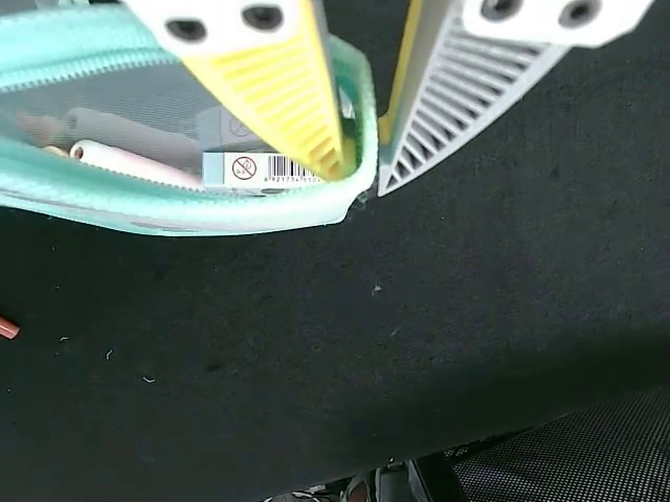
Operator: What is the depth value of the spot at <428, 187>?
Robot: 11.1 inches.
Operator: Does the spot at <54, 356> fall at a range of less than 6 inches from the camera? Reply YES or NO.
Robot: NO.
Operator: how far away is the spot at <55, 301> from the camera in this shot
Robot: 10.6 inches.
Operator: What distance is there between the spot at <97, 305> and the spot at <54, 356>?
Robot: 1.8 inches.
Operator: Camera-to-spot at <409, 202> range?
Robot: 11.2 inches.
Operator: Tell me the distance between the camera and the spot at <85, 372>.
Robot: 11.5 inches.
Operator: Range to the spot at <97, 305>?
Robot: 10.8 inches.
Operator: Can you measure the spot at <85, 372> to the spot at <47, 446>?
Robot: 2.6 inches.
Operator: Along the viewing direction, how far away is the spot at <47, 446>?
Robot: 12.2 inches.
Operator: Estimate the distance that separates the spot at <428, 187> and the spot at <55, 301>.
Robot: 8.9 inches.
